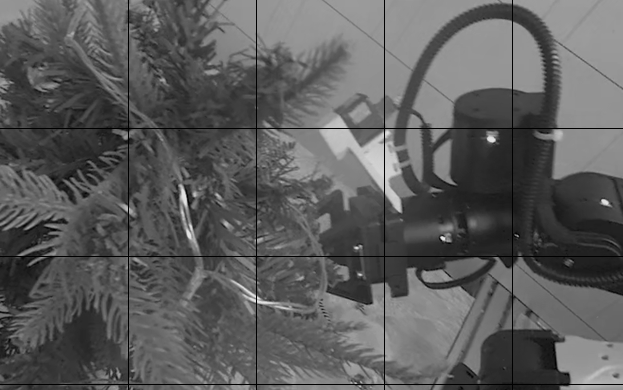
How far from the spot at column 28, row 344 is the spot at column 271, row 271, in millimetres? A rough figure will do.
It comes to 123 mm.
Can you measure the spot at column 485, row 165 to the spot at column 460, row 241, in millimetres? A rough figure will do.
60 mm or so.
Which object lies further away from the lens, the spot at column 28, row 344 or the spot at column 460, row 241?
The spot at column 460, row 241 is deeper.
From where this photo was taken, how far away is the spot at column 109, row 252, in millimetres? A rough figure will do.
It's about 159 mm away.
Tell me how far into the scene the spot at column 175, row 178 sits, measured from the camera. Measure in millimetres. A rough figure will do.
194 mm from the camera.
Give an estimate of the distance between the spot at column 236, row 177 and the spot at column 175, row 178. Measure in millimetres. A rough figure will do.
About 34 mm apart.
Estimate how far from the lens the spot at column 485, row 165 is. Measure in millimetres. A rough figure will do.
447 mm from the camera.
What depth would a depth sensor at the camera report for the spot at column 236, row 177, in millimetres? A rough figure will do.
I'd estimate 223 mm.
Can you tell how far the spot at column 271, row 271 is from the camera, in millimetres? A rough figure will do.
It's about 260 mm away.
